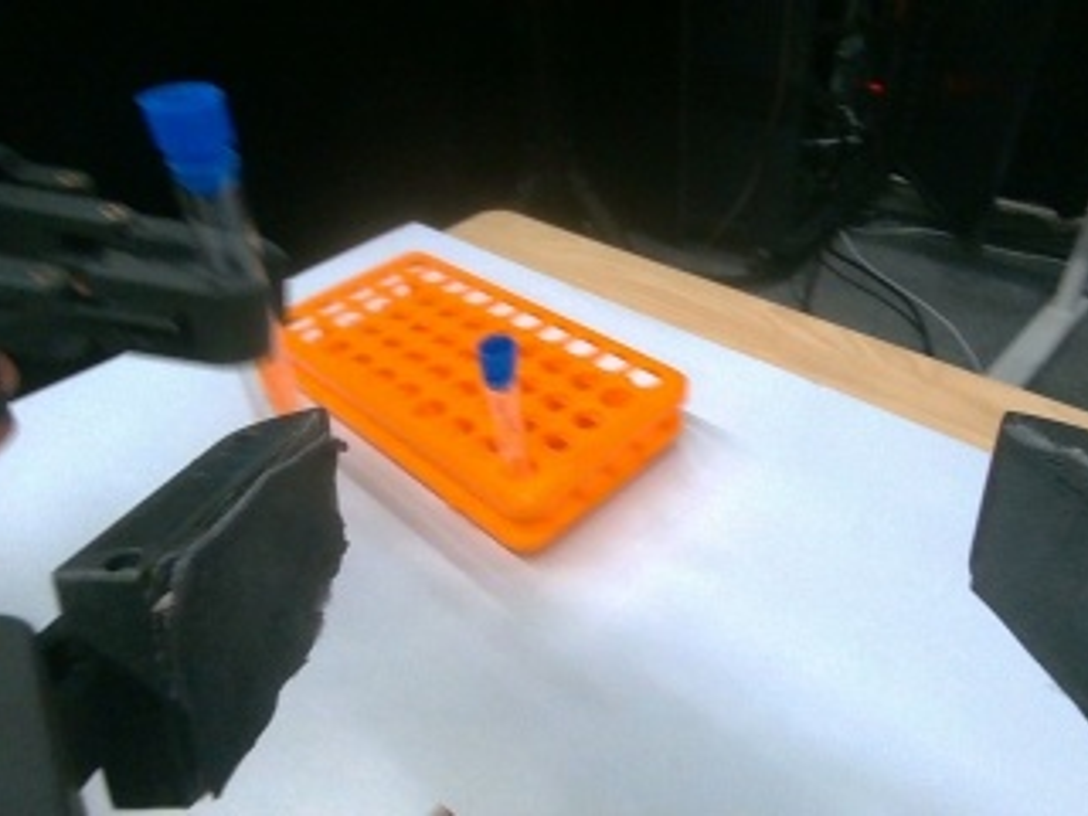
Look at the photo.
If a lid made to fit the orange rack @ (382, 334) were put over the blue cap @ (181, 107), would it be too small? no
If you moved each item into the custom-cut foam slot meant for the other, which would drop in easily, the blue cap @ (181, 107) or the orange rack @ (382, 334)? the blue cap
